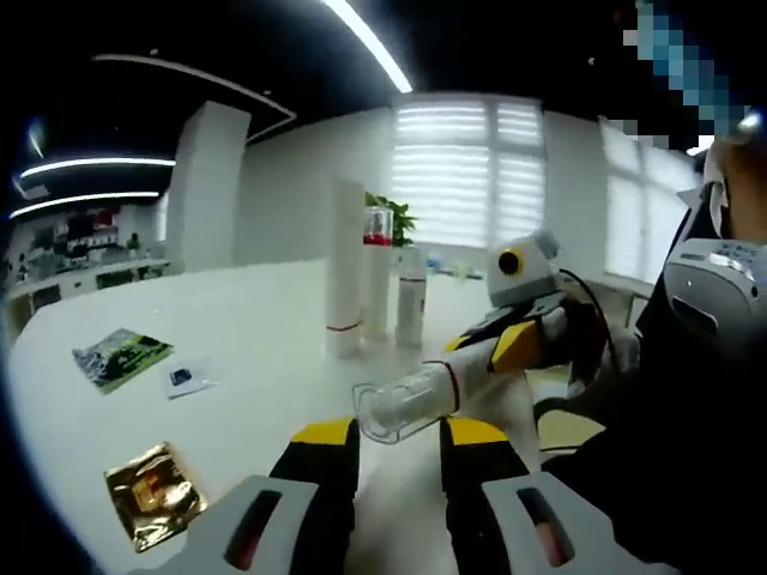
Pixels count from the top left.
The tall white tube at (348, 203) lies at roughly 23.7 centimetres from the camera.
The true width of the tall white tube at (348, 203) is 3.4 centimetres.
